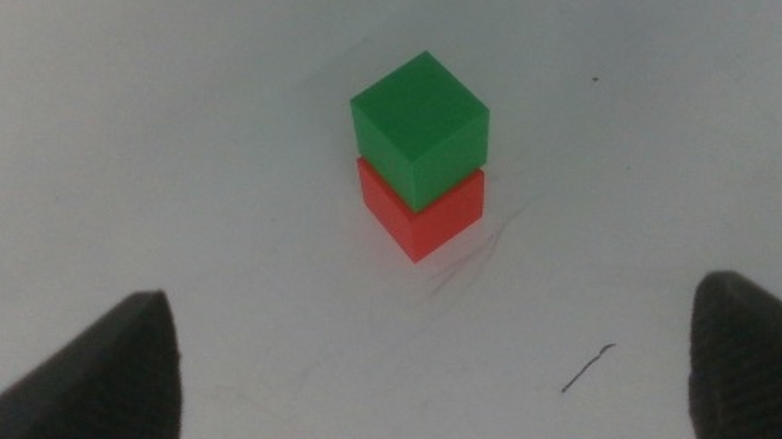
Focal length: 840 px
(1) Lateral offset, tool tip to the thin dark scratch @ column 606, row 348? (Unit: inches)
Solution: 3.9in right.
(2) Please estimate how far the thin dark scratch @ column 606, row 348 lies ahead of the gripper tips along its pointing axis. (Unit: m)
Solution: 0.274m.
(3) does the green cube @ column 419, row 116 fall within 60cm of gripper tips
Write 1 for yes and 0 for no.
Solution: 1
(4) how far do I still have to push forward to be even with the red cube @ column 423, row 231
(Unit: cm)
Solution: 30.5cm.
